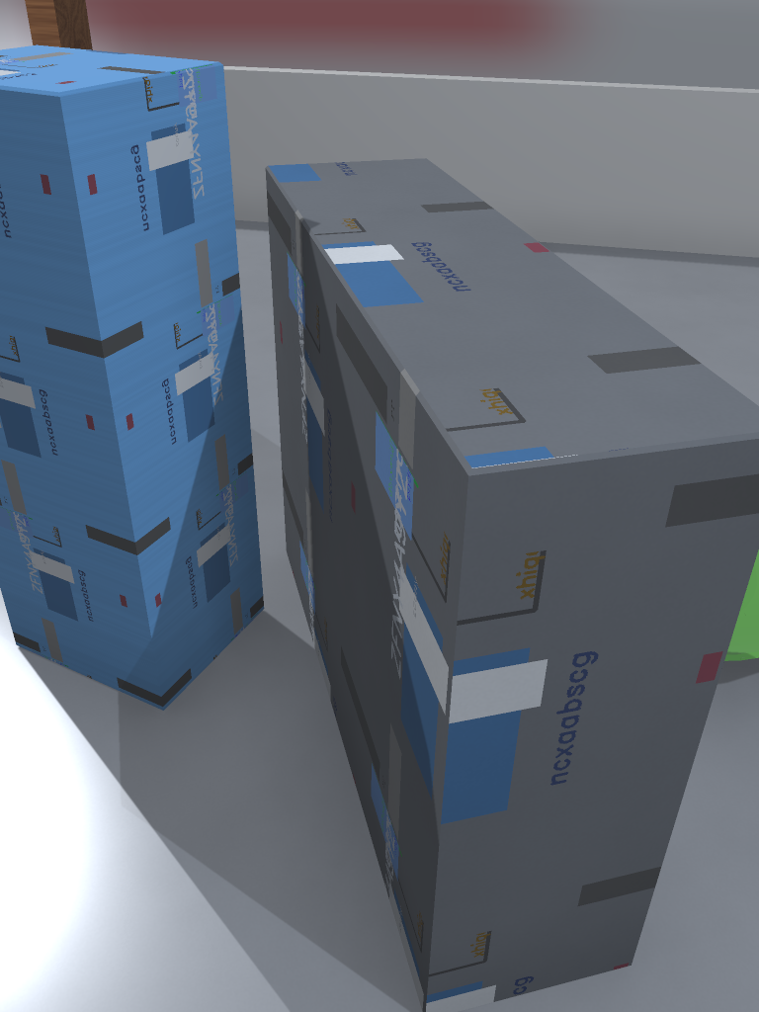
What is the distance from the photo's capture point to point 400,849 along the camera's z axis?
23.2 centimetres

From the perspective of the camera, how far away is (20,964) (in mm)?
242

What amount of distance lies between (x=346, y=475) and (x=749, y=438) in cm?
11.3

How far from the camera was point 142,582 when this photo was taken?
0.287 m

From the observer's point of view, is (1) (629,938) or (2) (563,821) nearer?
(2) (563,821)

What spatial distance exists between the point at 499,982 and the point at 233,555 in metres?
0.170

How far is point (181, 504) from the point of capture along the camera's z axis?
294mm

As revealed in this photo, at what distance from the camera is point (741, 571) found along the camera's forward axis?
0.551 ft

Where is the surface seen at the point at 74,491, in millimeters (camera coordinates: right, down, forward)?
(-95, -4, 279)

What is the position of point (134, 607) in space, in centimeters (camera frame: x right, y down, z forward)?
(-8.1, 3.3, 29.5)

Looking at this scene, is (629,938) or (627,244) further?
(627,244)

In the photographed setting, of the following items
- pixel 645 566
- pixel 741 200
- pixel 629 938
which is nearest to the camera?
pixel 645 566

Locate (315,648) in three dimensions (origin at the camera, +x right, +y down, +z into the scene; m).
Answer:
(-0.025, 0.055, 0.344)

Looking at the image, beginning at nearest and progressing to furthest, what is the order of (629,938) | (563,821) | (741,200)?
(563,821) < (629,938) < (741,200)

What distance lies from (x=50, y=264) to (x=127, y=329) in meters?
0.026

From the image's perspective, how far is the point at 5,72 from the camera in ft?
0.761

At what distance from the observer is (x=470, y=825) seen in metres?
0.189

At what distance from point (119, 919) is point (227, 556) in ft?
0.413

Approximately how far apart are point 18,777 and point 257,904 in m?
0.095

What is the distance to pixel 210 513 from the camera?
311 millimetres

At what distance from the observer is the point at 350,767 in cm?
29.8

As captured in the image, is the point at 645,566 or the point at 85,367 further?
the point at 85,367

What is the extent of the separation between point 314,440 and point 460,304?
0.308 ft
